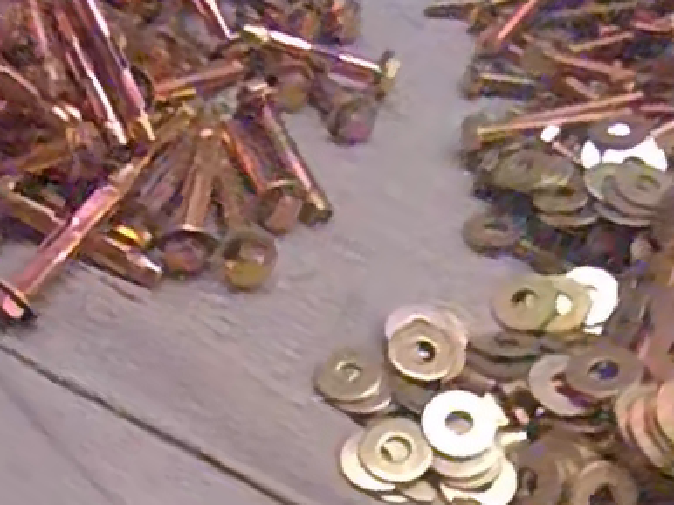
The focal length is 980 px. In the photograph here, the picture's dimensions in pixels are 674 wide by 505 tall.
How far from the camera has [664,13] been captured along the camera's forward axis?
1.322ft

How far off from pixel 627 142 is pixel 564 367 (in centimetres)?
9.7

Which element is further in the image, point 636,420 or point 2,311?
point 2,311

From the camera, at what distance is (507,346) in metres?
0.315

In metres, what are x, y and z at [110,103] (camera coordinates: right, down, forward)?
(-0.080, -0.052, 0.344)

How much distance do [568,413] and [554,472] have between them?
0.019 meters

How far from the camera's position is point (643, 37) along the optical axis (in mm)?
400

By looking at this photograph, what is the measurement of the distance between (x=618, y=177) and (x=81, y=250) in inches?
7.24

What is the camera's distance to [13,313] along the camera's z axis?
1.010 ft

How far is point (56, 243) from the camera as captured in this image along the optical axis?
32.1 centimetres

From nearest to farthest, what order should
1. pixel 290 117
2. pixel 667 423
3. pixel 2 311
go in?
1. pixel 667 423
2. pixel 2 311
3. pixel 290 117

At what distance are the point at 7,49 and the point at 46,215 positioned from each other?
0.189 feet

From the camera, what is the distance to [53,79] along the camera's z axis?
329mm

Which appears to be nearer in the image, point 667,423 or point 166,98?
point 667,423

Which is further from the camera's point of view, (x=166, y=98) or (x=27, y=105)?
(x=166, y=98)

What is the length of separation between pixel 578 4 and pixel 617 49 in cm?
2.8

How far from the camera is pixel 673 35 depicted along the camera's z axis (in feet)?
1.298

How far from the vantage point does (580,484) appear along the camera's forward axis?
10.79 inches

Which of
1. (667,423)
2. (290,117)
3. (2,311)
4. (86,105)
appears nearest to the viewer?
(667,423)

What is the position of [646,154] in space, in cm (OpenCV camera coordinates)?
(10.7, -3.4, 34.5)

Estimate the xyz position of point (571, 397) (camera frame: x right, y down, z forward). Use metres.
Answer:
(0.068, 0.042, 0.291)

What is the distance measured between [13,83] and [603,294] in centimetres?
20.8

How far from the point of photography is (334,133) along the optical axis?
385mm
